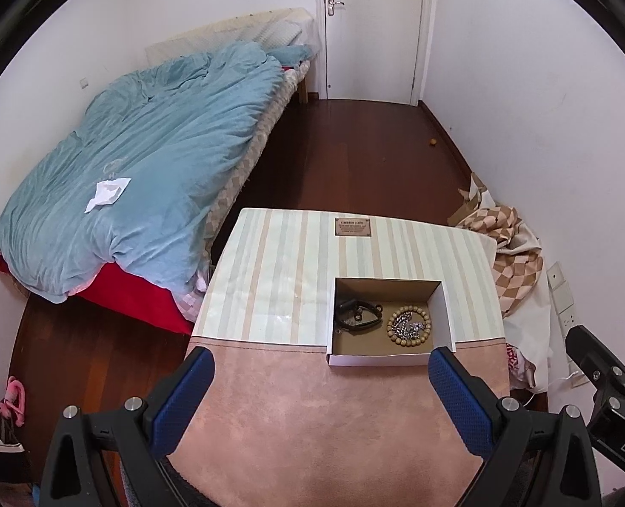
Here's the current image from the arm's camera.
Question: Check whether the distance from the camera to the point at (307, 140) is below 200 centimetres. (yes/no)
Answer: Yes.

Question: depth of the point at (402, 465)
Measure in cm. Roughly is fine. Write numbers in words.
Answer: Twenty-seven centimetres.

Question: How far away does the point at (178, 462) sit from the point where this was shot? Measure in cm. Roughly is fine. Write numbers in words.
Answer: Twenty-seven centimetres.

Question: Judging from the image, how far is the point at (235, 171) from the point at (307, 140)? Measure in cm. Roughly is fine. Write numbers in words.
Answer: One hundred eight centimetres.

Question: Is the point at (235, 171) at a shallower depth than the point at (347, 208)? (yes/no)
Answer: Yes.

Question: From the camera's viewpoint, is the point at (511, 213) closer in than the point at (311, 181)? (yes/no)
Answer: Yes.

